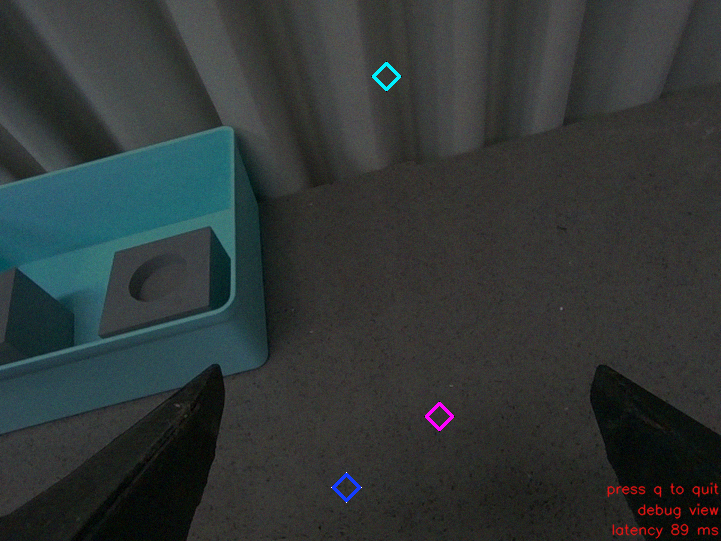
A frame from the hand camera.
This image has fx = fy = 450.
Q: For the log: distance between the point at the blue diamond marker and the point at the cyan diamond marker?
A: 392 mm
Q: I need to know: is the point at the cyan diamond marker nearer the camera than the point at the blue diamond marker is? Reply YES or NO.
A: NO
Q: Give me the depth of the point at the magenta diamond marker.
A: 339 mm
